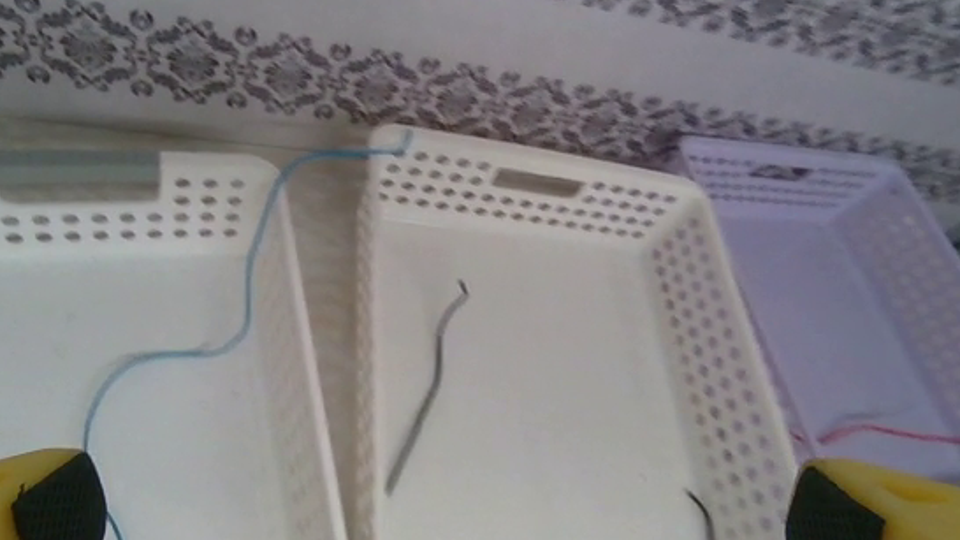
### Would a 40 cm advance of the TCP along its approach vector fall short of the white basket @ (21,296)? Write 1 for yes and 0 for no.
0

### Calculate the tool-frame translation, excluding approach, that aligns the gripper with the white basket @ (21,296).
23.8 cm to the left; 12.8 cm down.

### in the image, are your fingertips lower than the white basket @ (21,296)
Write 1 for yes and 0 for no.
1.

